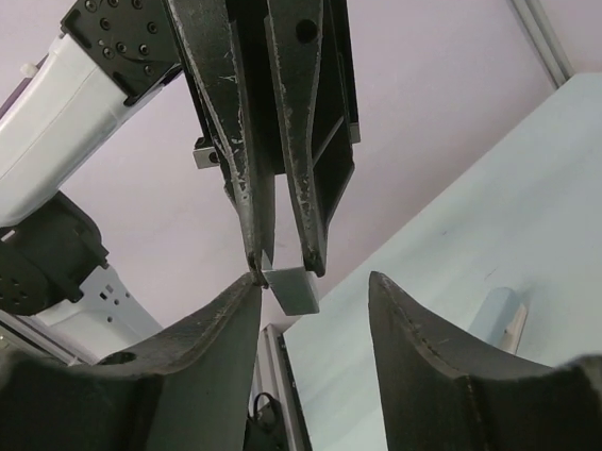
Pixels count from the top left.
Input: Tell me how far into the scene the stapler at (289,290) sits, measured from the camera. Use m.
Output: That's 0.14 meters.
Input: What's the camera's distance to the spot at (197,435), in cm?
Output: The camera is 7 centimeters from the spot at (197,435).
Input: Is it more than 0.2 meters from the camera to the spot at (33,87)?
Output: Yes.
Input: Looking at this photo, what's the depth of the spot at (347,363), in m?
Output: It's about 0.59 meters away.
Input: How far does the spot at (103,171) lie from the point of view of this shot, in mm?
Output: The spot at (103,171) sits about 685 millimeters away.
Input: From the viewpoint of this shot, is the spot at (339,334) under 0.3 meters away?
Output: No.
